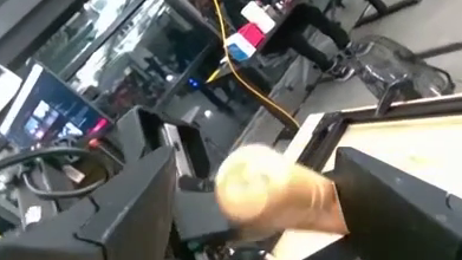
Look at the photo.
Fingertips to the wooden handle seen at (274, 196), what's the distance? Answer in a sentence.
The wooden handle seen at (274, 196) lies roughly 26mm from the fingertips.
